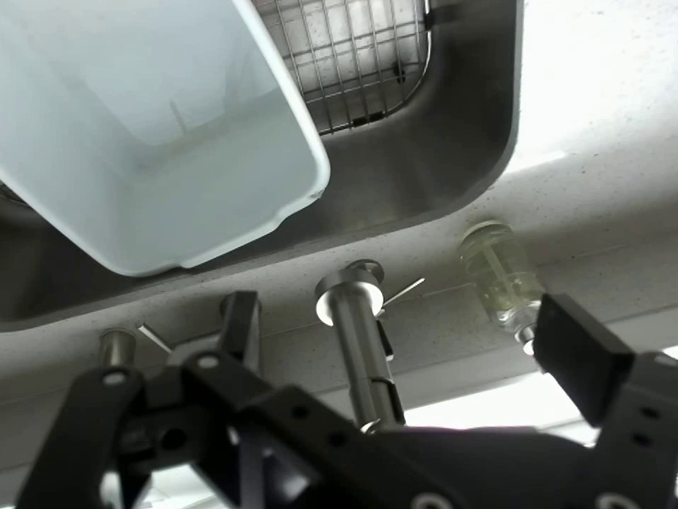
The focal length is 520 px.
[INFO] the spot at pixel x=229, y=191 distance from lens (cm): 65.9
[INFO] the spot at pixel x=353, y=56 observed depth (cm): 70.0
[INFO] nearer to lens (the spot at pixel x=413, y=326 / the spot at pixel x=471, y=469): spot at pixel x=471, y=469
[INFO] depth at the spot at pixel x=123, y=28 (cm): 60.2
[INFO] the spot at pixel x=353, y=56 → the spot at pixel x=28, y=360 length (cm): 59.5
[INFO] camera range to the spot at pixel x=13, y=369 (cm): 66.5
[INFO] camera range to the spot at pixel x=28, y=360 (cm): 65.9
